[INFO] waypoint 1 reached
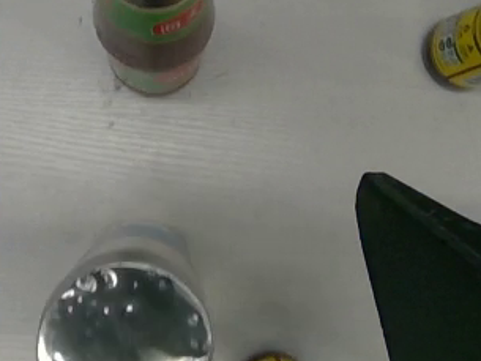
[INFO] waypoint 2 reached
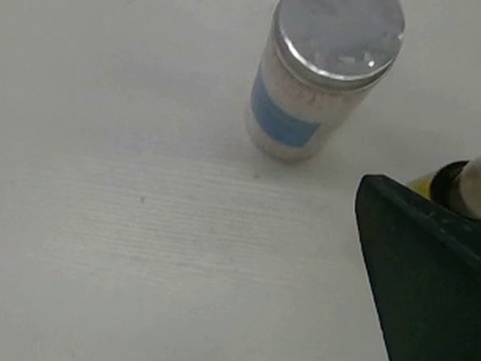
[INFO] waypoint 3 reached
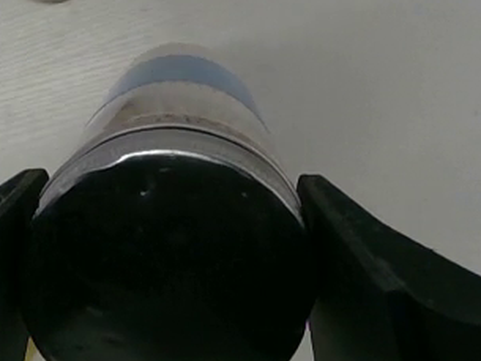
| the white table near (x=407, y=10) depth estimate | 374 millimeters |
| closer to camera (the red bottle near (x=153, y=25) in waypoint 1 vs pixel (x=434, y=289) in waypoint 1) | Pixel (x=434, y=289) in waypoint 1 |
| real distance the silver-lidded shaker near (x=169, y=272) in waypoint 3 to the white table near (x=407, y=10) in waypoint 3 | 312 millimeters |
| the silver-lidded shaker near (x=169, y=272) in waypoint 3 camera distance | 109 millimeters |
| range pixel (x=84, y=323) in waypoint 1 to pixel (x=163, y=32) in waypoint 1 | 102 millimeters |
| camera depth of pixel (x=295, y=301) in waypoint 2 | 387 millimeters |
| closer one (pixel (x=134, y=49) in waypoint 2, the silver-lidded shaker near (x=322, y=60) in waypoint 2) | The silver-lidded shaker near (x=322, y=60) in waypoint 2 |
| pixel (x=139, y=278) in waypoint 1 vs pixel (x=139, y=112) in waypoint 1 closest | Pixel (x=139, y=278) in waypoint 1 |
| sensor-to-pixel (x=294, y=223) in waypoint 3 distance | 113 millimeters |
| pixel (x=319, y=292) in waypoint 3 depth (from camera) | 124 millimeters |
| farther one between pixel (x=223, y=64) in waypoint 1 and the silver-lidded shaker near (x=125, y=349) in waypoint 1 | Pixel (x=223, y=64) in waypoint 1 |
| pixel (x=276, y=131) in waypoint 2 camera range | 345 millimeters |
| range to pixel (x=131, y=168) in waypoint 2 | 394 millimeters |
